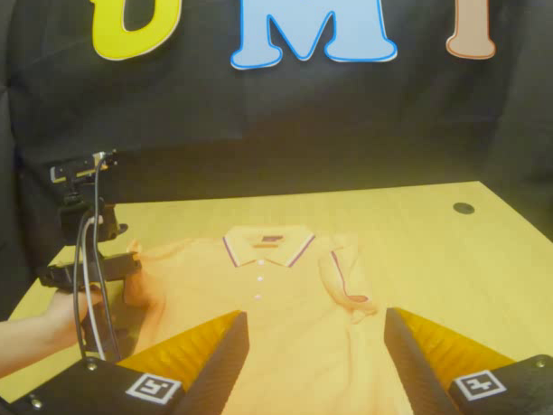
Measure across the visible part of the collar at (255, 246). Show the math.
Physical size: about 15.1 cm
Endpoints: (226, 246), (307, 246)
Size in pixels = 307 - 226 = 81 px
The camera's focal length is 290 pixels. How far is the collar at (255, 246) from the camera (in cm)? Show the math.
Depth = focal length * physical size / size in pixels = 290 * 15.1 / 81 = 54.1 cm
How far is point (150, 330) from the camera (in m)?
0.319
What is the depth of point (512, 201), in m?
0.700
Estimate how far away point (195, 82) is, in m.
0.554
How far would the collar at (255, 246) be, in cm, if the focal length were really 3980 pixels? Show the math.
Depth = focal length * physical size / size in pixels = 3980 * 15.1 / 81 = 742.0 cm
